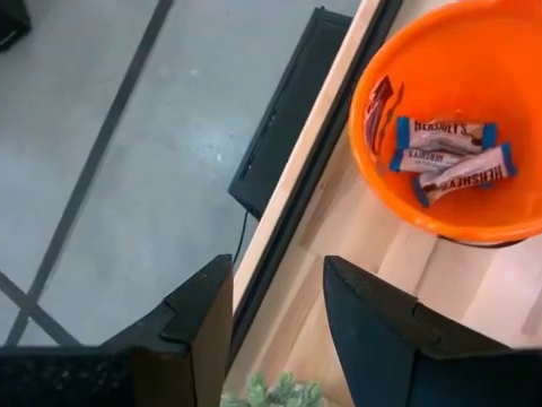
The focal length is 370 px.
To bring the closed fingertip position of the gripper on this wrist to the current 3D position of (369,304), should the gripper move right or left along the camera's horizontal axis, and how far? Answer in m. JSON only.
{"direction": "right", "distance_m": 0.018}

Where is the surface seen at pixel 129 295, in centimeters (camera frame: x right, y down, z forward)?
(-57.1, 37.0, 142.9)

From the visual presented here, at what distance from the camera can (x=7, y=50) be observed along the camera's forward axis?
177.3cm

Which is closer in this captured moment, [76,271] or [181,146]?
[181,146]

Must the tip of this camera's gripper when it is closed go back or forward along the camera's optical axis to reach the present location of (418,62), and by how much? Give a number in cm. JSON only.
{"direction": "forward", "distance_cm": 19.7}

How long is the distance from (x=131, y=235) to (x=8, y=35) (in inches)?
47.67

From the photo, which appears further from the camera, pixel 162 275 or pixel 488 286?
pixel 162 275

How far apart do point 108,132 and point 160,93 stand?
0.966 feet

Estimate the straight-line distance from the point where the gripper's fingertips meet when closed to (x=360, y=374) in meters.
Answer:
0.037

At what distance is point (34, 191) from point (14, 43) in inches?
30.95

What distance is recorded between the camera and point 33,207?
1630 millimetres

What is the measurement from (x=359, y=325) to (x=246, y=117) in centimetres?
132.2

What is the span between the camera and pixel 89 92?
5.219ft

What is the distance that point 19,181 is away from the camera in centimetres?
167.0

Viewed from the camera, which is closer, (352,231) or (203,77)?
(352,231)

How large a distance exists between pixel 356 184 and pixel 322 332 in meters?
0.164

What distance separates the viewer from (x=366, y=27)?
404 millimetres

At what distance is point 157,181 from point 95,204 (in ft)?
1.066

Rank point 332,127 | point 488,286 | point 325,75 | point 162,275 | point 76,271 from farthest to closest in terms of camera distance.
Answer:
point 76,271 > point 162,275 > point 325,75 > point 332,127 > point 488,286

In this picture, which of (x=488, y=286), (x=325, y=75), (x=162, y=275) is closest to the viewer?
(x=488, y=286)

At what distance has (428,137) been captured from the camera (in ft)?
1.190

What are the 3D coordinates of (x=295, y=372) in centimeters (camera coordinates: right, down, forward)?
(2.6, 18.5, 40.0)

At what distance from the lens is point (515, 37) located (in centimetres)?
27.5

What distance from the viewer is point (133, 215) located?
146.0cm

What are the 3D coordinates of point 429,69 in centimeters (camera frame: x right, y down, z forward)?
(13.4, -11.3, 31.9)

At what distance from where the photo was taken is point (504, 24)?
269 mm

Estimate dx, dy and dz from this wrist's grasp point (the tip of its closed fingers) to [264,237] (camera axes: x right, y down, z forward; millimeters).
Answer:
(-10, 19, 302)
